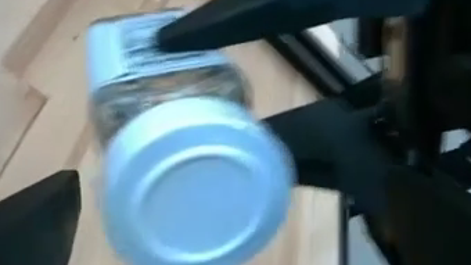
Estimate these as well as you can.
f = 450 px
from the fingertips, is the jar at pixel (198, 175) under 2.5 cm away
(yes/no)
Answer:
Yes
